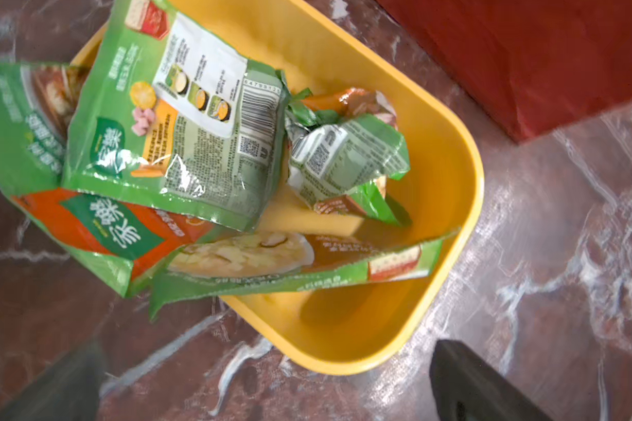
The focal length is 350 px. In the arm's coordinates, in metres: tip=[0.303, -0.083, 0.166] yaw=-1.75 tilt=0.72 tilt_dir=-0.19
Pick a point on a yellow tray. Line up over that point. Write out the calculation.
Yellow tray: pixel (341, 329)
Where the gripper would land: (263, 305)
Offset right in the image ≈ 0.051 m
Offset up in the image ≈ -0.017 m
Image right, in the arm's axes = (cos(yaw), sin(yaw)) = (cos(-1.75), sin(-1.75)) = (-0.178, -0.984)
Image up, in the arm's axes = (-sin(yaw), cos(yaw)) = (0.984, -0.178)
Move = offset right · image right + offset up · image up = 0.051 · (-0.178, -0.984) + (-0.017) · (0.984, -0.178) = (-0.026, -0.047) m
New position = tip + move = (0.303, -0.083) + (-0.026, -0.047) = (0.277, -0.130) m
Length of the move = √((-0.026)² + (-0.047)²) = 0.054 m
Lined up before moving (within 0.02 m)? 0.054 ≥ 0.02, so no
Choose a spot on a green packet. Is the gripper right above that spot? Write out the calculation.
Green packet: pixel (176, 132)
Where the gripper would land: (263, 305)
Offset right in the image ≈ -0.054 m
Offset up in the image ≈ 0.096 m
Image right, in the arm's axes = (cos(yaw), sin(yaw)) = (cos(-1.75), sin(-1.75)) = (-0.178, -0.984)
Image up, in the arm's axes = (-sin(yaw), cos(yaw)) = (0.984, -0.178)
Move = offset right · image right + offset up · image up = -0.054 · (-0.178, -0.984) + 0.096 · (0.984, -0.178) = (0.104, 0.036) m
New position = tip + move = (0.303, -0.083) + (0.104, 0.036) = (0.407, -0.047) m
Length of the move = √(0.104² + 0.036²) = 0.110 m
Lined up (within 0.02 m)? 0.110 ≥ 0.02, so no
